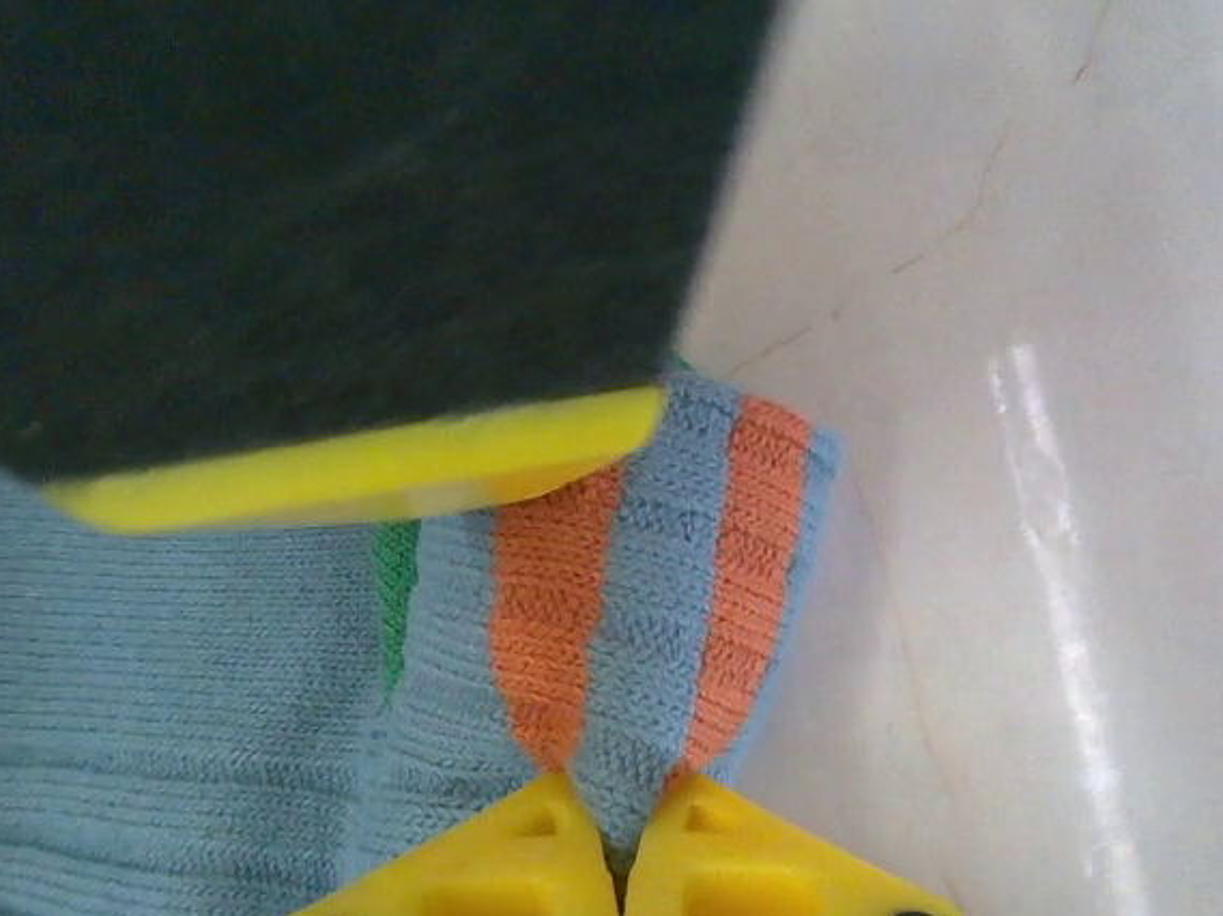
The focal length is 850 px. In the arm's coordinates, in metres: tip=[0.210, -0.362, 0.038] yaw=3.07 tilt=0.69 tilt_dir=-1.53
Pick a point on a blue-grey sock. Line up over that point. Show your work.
Blue-grey sock: at (138, 710)
Going straight down, the gripper lands at: (642, 809)
Error right in the image ≈ -0.074 m
Error up in the image ≈ 0.014 m
Image right, in the arm's axes = (cos(yaw), sin(yaw)) = (cos(3.07), sin(3.07)) = (-0.997, 0.072)
Image up, in the arm's axes = (-sin(yaw), cos(yaw)) = (-0.072, -0.997)
Move = error right × image right + error up × image up = -0.074 × (-0.997, 0.072) + 0.014 × (-0.072, -0.997) = (0.073, -0.019) m
Goal = tip + move = (0.210, -0.362) + (0.073, -0.019) = (0.283, -0.381) m
Length of the move = √(0.073² + (-0.019)²) = 0.075 m
Lined up to begin with (within 0.02 m)? 0.075 ≥ 0.02, so no
